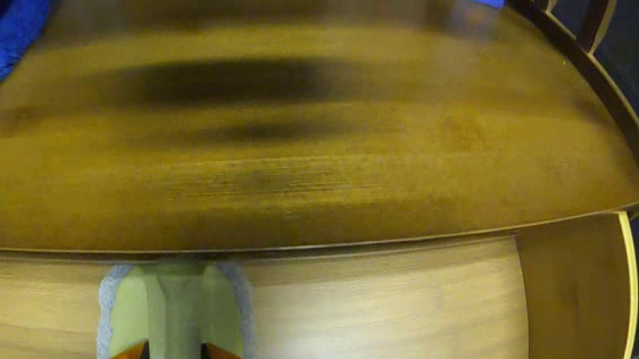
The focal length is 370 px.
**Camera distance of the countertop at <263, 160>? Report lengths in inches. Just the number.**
4.9

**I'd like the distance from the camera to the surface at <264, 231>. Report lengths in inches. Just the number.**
4.4

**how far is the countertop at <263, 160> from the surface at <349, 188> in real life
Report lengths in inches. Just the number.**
1.2

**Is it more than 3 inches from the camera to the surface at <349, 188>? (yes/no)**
yes

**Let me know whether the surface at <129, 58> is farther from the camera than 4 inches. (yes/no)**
yes

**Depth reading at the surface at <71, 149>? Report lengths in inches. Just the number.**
4.5

